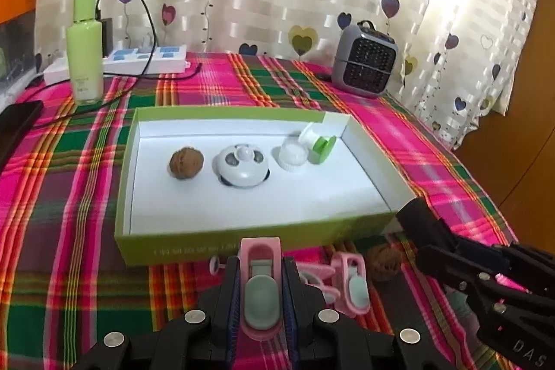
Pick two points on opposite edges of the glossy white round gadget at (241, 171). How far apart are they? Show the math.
Actual size ≈ 3.9 cm
Edge pixels: (241, 143), (241, 188)
Size in the image = 188 − 143 = 45 px
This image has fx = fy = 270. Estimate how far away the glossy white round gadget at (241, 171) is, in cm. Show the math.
Depth = focal length × actual size / size in the image = 270 × 3.9 / 45 = 23.4 cm
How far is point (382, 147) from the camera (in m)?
0.331
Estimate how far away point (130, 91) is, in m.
0.313
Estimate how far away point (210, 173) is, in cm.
23.0
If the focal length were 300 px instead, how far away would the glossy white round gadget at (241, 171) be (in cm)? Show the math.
Depth = focal length × actual size / size in the image = 300 × 3.9 / 45 = 26.0 cm
